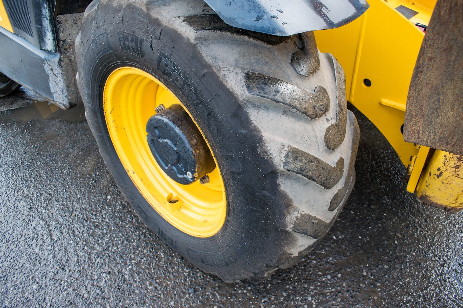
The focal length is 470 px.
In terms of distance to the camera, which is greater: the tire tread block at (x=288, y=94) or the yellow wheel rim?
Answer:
yellow wheel rim
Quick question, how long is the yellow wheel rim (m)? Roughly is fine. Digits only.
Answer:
0.7
